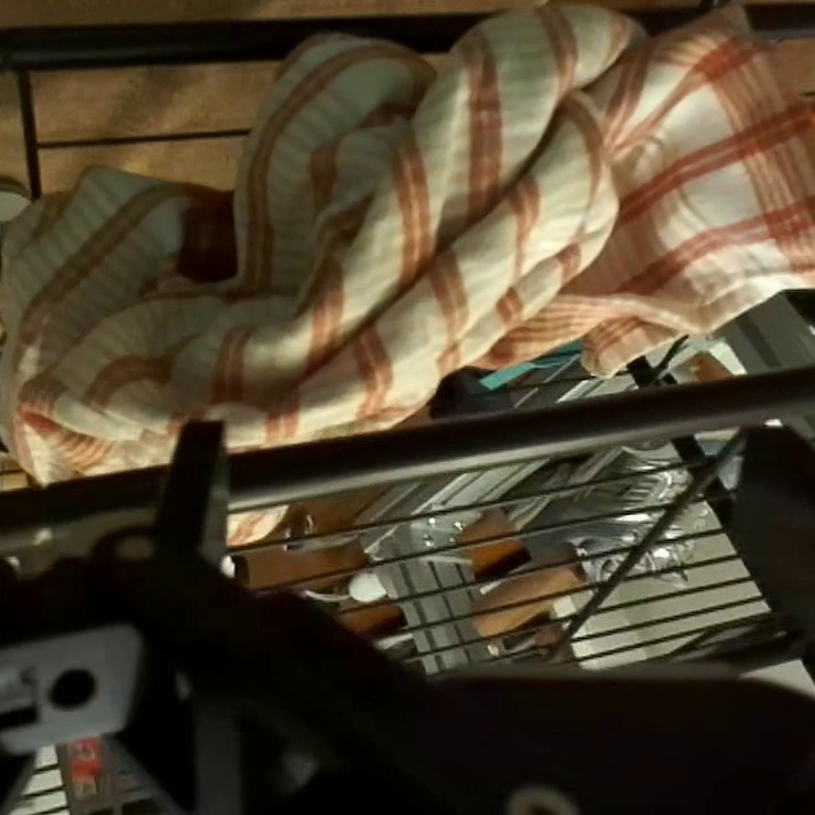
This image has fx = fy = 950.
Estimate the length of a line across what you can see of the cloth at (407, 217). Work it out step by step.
True size: about 28.4 cm
Edges: (2, 318), (808, 119)
Apparent size = sqrt((808 - 2)^2 + (318 - 119)^2) = 830 px
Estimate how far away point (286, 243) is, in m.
0.305
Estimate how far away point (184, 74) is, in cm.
49.7
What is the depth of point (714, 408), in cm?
24.4
